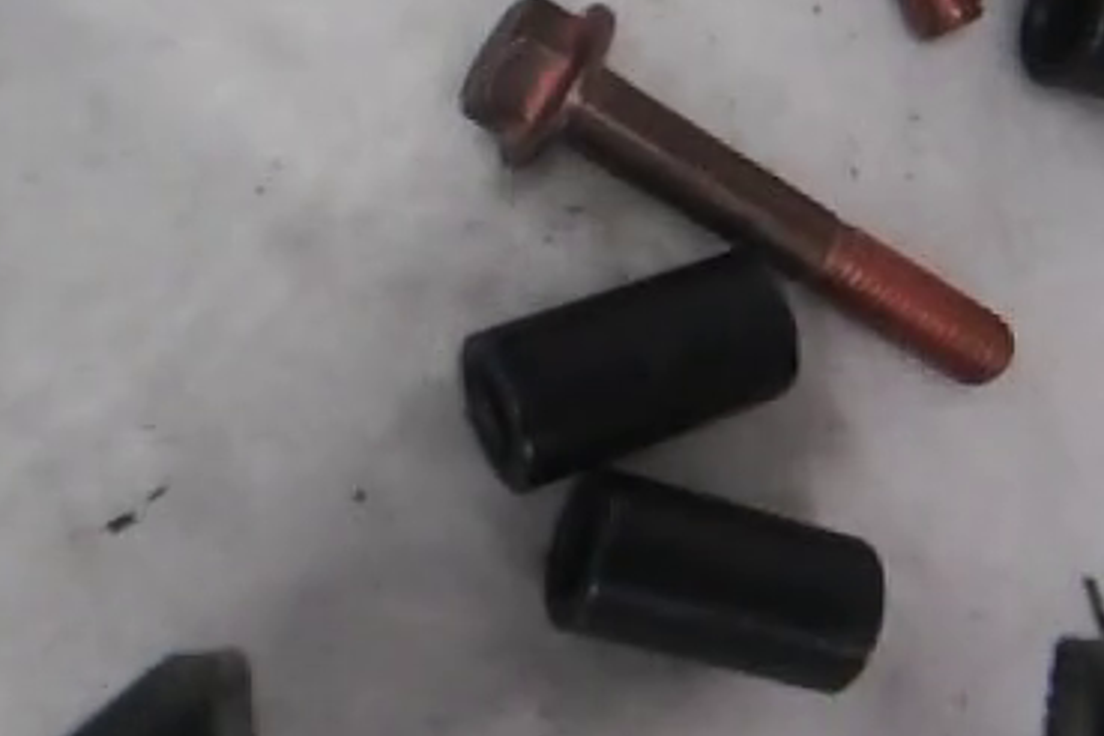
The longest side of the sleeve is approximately 3.6 cm.
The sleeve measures 1.7 cm across.
